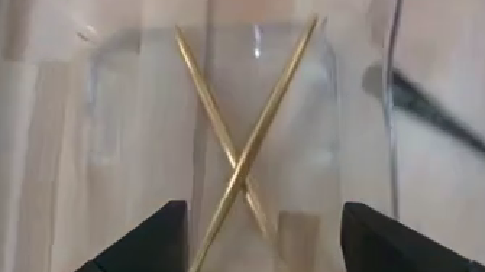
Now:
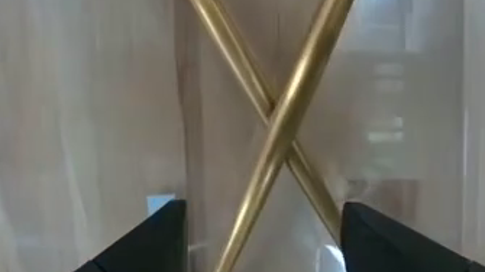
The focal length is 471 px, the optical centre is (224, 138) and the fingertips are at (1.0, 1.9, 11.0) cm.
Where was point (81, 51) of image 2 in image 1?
[148, 128]
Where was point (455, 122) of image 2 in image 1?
[335, 185]
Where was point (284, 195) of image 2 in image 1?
[240, 215]
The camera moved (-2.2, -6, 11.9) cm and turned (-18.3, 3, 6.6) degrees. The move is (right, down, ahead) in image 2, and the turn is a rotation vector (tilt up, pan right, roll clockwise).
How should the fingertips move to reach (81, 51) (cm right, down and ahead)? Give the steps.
In image 1: (148, 128)
Lens distortion: small
With the camera's turn undone = (148, 128) rotated by (18.3, -3, -6.6) degrees = (107, -18)
Disparity in y = -18 − 51 = -69 px
Pixels from centre = -18 − 138 = -156 px
Depth = (focal length × move down − pixels from centre × move ahead) ÷ disparity = (471 × (-6) − (-156) × 11.9) ÷ (-69) = (-2826 − (-1856.4)) ÷ (-69) = -969.6 ÷ (-69) = 14.1 cm
Right of the camera = (x − centre x) × depth ÷ focal length = (81 − 224) × 14.1 ÷ 471 = -4.3 cm
Down from the camera = (y − centre y) × depth ÷ focal length = (51 − 138) × 14.1 ÷ 471 = -2.6 cm
Offset = (right, down, depth) − fingertips = (-4.3, -2.6, 14.1) − (1.0, 1.9, 11.0) = (-5.3, -4.5, 3.1) cm
Would the fingertips close on that exact spot? no
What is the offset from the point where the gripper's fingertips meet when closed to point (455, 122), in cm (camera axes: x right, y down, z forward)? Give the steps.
In image 1: (335, 185)
Lens distortion: small
With the camera's turn undone = (335, 185) rotated by (18.3, -3, -6.6) degrees = (307, 21)
Disparity in x = 307 − 455 = -148 px
Pixels from centre = 307 − 224 = 83 px
Depth = (focal length × move right − pixels from centre × move ahead) ÷ disparity = (471 × (-2.2) − 83 × 11.9) ÷ (-148) = (-1036.2 − 987.7) ÷ (-148) = -2023.9 ÷ (-148) = 13.7 cm
Right of the camera = (x − centre x) × depth ÷ focal length = (455 − 224) × 13.7 ÷ 471 = 6.7 cm
Down from the camera = (y − centre y) × depth ÷ focal length = (122 − 138) × 13.7 ÷ 471 = -0.5 cm
Offset = (right, down, depth) − fingertips = (6.7, -0.5, 13.7) − (1.0, 1.9, 11.0) = (5.7, -2.4, 2.7) cm
Would the fingertips close on that exact spot? no
